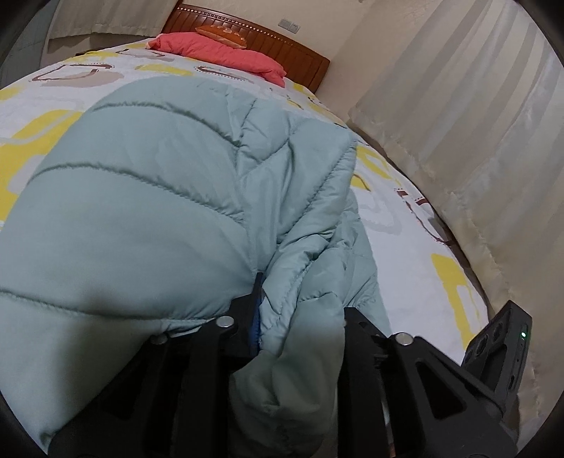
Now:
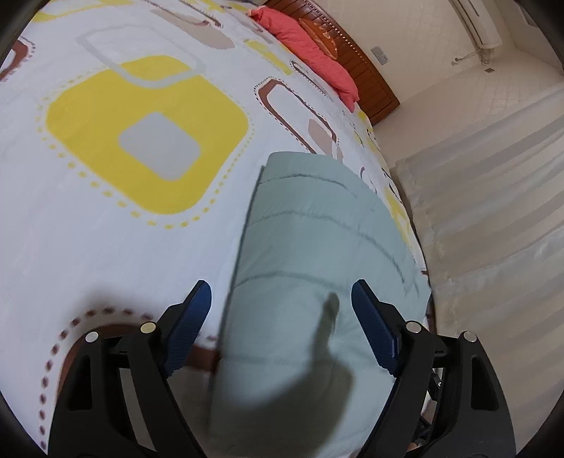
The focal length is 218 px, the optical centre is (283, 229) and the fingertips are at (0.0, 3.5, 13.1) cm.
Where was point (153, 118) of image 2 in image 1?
[32, 159]
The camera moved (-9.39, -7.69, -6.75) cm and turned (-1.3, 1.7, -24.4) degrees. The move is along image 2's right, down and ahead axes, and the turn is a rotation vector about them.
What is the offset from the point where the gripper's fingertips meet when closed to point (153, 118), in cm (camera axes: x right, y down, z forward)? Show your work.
In image 1: (32, 159)
Lens distortion: too large to triangulate
Depth by eye ≈ 15.0 cm
Right of the camera ≈ -11.6 cm
Down from the camera ≈ -9.9 cm
Offset = (right, down, depth) - fingertips = (-11.6, -9.9, 15.0) - (0.0, 3.5, 13.1) = (-11.6, -13.4, 1.9) cm
Between the fingers? no
